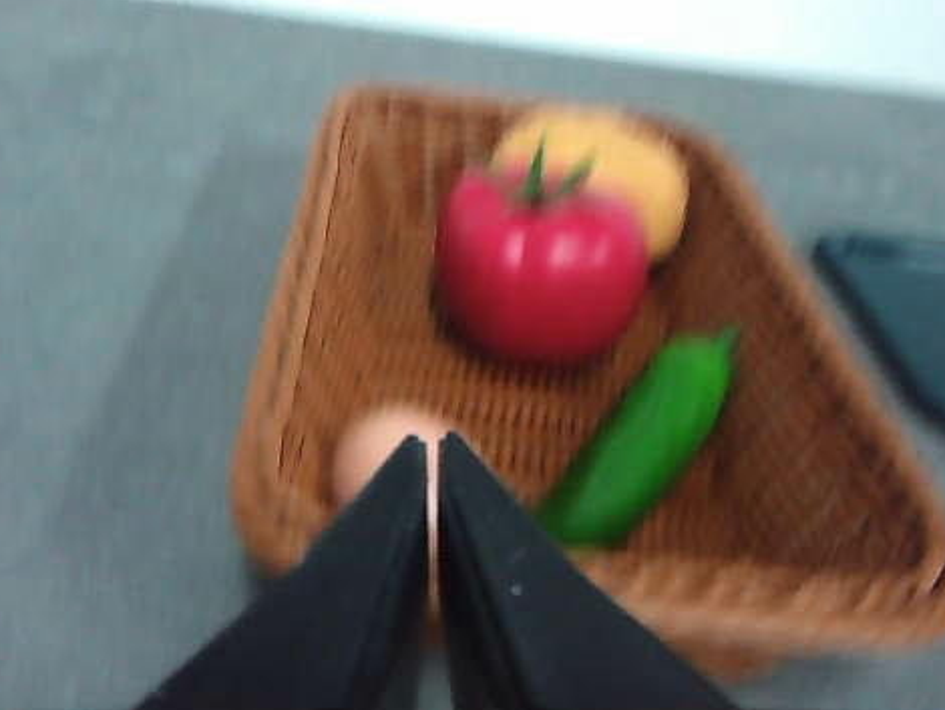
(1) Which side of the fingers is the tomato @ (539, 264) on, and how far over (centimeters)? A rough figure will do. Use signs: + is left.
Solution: -4
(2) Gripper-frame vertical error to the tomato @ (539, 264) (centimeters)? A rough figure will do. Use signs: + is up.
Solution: -5
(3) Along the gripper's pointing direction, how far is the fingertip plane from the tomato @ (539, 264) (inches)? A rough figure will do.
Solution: 8
